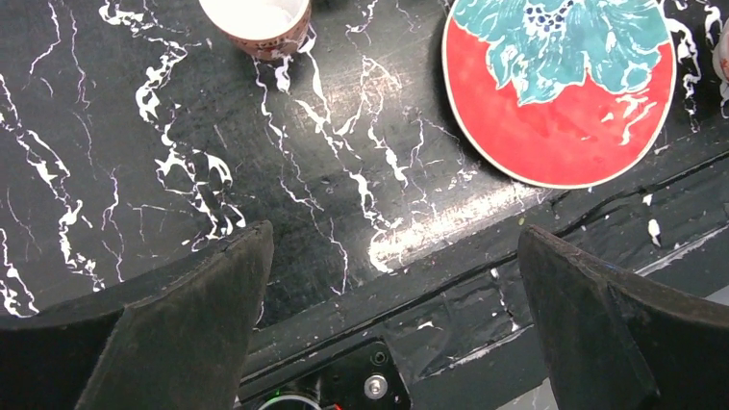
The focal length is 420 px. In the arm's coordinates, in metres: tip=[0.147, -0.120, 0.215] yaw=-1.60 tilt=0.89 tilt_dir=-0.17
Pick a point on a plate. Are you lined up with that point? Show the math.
Plate: at (559, 63)
Where the gripper would land, going straight down: (356, 204)
Error right in the image ~ 0.180 m
Error up in the image ~ 0.125 m
Image right, in the arm's axes = (cos(yaw), sin(yaw)) = (cos(-1.60), sin(-1.60)) = (-0.029, -1.000)
Image up, in the arm's axes = (-sin(yaw), cos(yaw)) = (1.000, -0.029)
Move = error right * image right + error up * image up = 0.180 * (-0.029, -1.000) + 0.125 * (1.000, -0.029) = (0.120, -0.184) m
Target = tip + move = (0.147, -0.120) + (0.120, -0.184) = (0.267, -0.304) m
Distance to move = sqrt(0.120**2 + (-0.184)**2) = 0.220 m
Lined up (within 0.02 m)? 0.220 >= 0.02, so no
